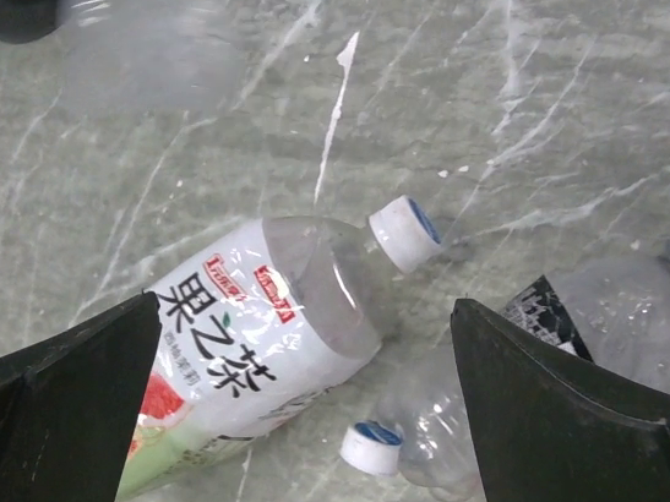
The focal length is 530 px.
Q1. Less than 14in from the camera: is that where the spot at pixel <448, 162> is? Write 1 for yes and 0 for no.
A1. 1

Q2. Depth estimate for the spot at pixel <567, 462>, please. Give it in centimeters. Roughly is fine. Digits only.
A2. 8

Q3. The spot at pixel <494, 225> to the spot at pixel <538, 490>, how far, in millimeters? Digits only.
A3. 188

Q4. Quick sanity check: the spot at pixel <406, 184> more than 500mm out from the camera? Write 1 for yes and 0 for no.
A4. 0

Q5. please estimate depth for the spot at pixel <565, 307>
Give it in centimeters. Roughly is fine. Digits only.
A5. 20

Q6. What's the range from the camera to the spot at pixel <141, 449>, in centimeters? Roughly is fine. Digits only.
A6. 25

